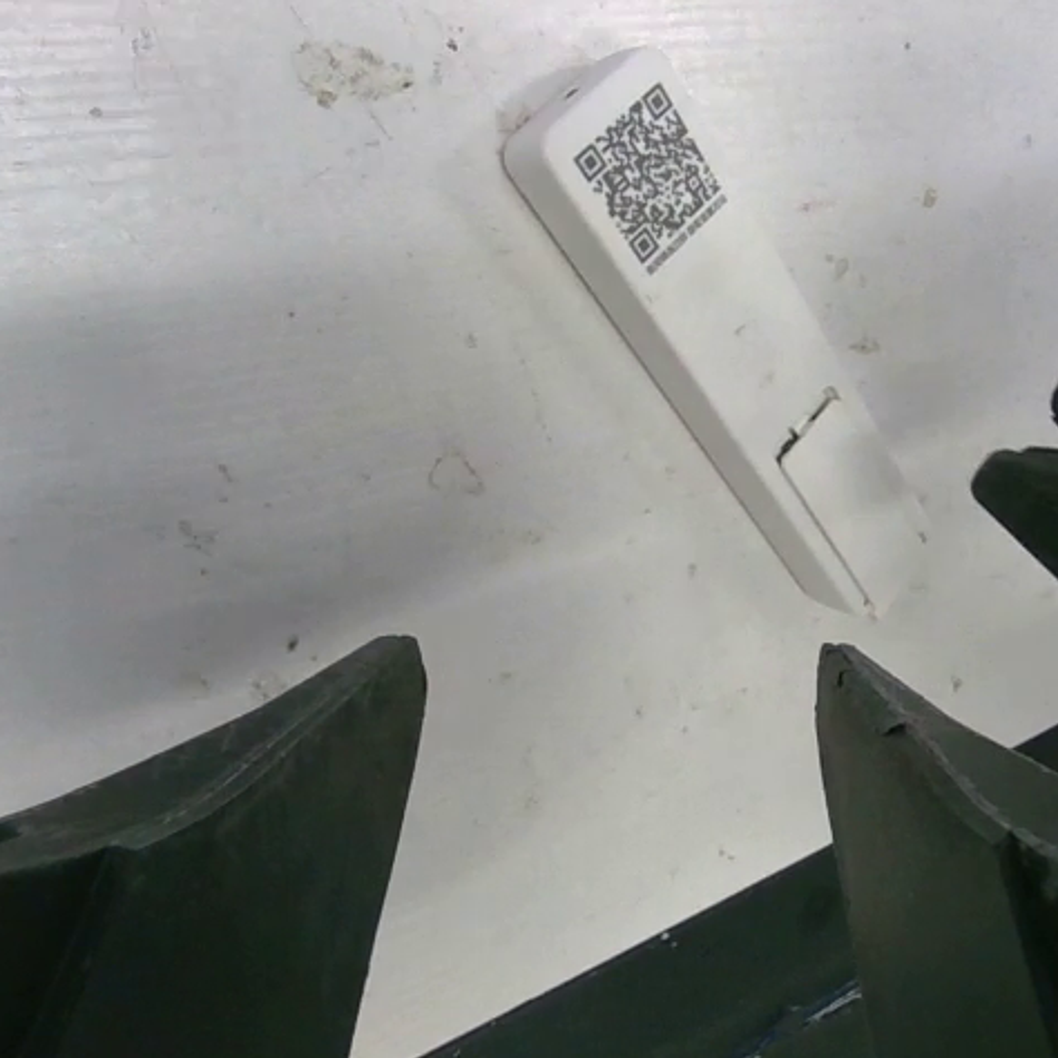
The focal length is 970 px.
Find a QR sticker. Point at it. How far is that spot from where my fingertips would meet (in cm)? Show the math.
Where the fingertips would meet: pixel (617, 657), depth ≈ 14.9 cm
QR sticker: pixel (646, 172), depth ≈ 19.4 cm
Forward = object depth − fingertip depth = 19.4 − 14.9 = 4.5 cm
Right of the fingertips ≈ 0.4 cm
Down from the fingertips ≈ -9.2 cm
Total distance = √(forward² + right² + down²) = √(4.5² + 0.4² + (-9.2)²) = 10.2 cm
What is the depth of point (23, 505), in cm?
16.8
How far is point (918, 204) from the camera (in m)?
0.265
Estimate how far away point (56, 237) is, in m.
0.161
